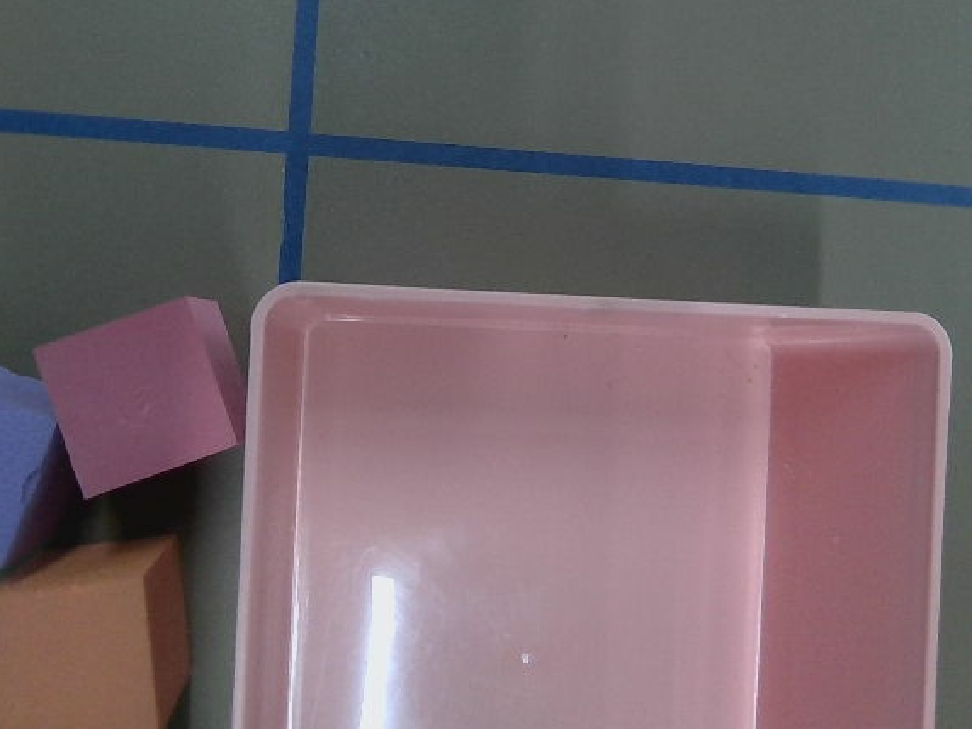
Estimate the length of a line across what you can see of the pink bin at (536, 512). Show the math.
Actual size ≈ 24.9 cm
Edges: (245, 504), (939, 537)
Apparent size = √((939 − 245)² + (537 − 504)²) = 695 px
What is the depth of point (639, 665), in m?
0.373
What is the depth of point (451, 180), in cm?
36.6
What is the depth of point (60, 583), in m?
0.301
